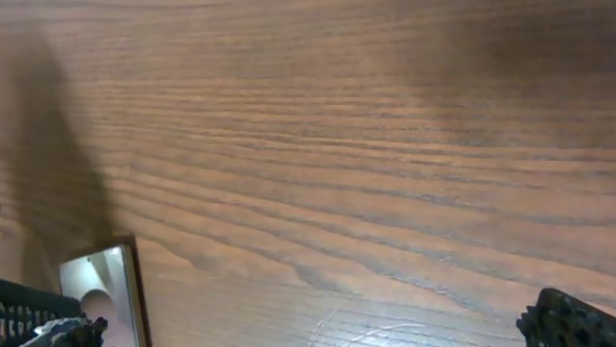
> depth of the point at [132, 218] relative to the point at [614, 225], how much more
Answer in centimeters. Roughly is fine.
12
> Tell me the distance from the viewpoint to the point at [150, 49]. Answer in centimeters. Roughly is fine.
34
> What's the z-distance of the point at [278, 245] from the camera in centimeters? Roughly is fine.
28
